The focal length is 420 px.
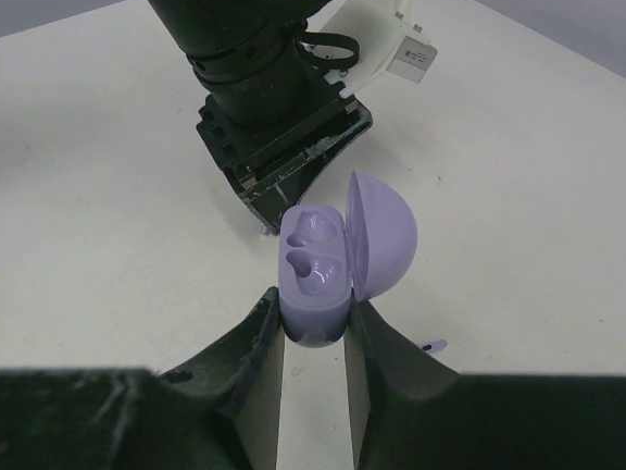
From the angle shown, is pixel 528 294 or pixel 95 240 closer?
pixel 528 294

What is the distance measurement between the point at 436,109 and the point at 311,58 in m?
0.226

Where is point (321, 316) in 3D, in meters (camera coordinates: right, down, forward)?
(0.002, 0.022, 0.112)

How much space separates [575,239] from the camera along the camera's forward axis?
34.4 centimetres

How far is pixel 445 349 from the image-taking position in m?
0.287

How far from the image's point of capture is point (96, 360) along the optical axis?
11.12 inches

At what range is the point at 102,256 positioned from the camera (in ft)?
1.091

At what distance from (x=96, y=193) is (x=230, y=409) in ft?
1.212

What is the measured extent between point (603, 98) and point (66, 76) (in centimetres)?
59.0

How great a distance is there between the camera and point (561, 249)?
1.108ft

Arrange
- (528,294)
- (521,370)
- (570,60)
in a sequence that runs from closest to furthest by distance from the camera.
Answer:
1. (521,370)
2. (528,294)
3. (570,60)

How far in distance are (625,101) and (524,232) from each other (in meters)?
0.240

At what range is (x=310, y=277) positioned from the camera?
12.0 cm

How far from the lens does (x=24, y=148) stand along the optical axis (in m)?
0.404

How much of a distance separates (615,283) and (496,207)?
10.7cm

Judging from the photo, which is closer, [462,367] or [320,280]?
[320,280]

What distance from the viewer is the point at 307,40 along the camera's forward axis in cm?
25.6

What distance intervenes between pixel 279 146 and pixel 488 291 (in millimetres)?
189

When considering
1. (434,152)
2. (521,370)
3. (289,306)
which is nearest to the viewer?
(289,306)

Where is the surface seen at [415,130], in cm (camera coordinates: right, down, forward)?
(10.2, -10.4, 42.3)

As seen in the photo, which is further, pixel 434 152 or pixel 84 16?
pixel 84 16

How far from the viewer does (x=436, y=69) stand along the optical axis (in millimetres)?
485

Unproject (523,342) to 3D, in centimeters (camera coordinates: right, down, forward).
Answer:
(14.8, 7.5, 29.1)
